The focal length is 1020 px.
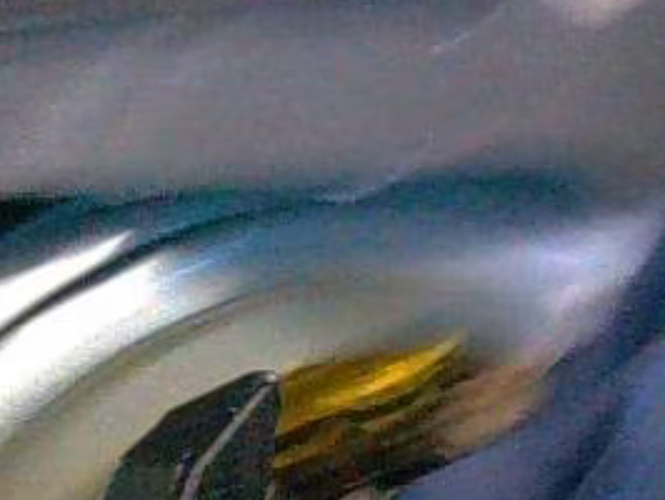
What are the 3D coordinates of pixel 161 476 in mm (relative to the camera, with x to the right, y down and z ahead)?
(-14, 19, 89)

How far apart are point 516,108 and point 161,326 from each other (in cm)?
21.5

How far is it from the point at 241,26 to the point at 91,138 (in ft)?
0.236

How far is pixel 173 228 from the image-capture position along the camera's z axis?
0.359 meters

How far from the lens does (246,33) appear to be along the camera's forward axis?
0.238 m

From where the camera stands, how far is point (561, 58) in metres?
0.200

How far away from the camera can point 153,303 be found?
0.390 metres

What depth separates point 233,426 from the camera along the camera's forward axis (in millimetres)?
98

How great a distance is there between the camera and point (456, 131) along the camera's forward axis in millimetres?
234

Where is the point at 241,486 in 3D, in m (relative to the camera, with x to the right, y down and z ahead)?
(-0.008, 0.023, 0.099)

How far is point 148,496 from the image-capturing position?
3.43 inches

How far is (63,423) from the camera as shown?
418 mm

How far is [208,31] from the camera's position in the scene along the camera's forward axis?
0.794 ft

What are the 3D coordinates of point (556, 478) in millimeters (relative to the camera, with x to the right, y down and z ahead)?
(30, 31, 134)
